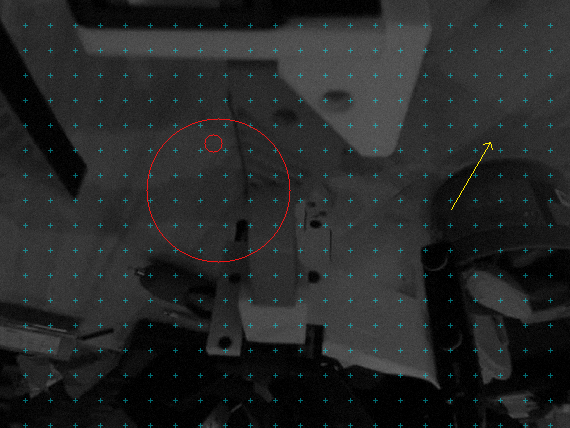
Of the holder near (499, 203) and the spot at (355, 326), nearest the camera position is the spot at (355, 326).
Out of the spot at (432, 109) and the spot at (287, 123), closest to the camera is the spot at (287, 123).
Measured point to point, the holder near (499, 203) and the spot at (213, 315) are 0.270 m apart.
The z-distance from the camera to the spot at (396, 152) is 0.399 m.
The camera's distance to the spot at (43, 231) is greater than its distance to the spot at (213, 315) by 0.303 m.
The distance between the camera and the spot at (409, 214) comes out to 0.475 m.
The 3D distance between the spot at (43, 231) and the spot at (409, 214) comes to 0.448 m.
